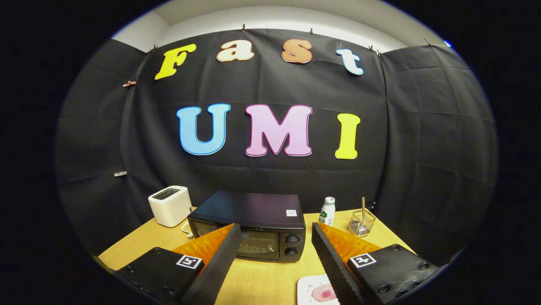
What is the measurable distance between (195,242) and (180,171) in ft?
2.723

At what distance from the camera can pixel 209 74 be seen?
2.495ft

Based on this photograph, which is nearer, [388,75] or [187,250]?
[187,250]

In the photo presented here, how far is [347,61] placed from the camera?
0.817 m

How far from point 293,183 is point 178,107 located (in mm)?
850

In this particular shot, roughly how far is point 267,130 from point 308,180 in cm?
39.5

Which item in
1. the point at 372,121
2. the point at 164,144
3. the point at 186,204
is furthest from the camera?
the point at 372,121

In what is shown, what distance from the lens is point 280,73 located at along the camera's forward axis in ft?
2.636

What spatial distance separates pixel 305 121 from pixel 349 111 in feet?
1.061

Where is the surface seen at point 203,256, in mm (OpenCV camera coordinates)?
(-47, 79, 73)

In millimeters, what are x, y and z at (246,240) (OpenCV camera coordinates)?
(-69, 272, 351)

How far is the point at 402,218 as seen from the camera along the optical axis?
0.686 meters

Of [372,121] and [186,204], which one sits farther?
[372,121]

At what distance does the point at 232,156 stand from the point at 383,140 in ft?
3.373

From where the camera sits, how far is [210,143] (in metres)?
0.793

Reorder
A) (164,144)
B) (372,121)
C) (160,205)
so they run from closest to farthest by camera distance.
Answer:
(160,205), (164,144), (372,121)

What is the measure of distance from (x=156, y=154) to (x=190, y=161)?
239 mm

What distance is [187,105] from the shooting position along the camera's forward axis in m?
0.762

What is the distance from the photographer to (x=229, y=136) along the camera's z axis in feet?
2.629

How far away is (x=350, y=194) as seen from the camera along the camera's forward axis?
88.8cm

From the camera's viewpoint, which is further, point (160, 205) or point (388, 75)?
point (388, 75)

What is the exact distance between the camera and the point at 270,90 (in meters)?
0.806

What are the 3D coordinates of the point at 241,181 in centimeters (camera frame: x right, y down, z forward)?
(-16.1, 18.2, 82.1)
